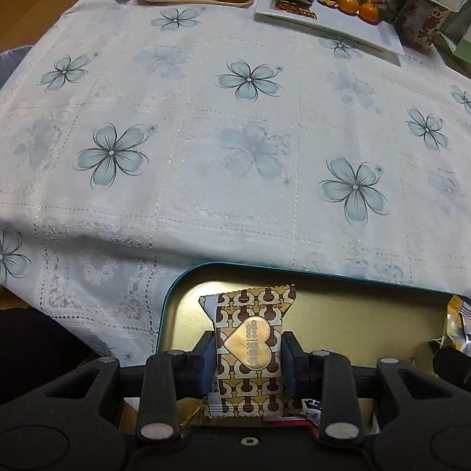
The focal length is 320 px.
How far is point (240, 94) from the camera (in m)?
0.32
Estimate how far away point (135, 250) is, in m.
0.27
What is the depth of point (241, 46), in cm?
34.5
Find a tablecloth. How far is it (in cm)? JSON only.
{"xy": [248, 160], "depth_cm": 29.6}
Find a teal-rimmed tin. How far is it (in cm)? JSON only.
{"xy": [181, 282], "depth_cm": 22.2}
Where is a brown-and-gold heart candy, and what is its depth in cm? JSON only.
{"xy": [247, 349], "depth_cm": 14.5}
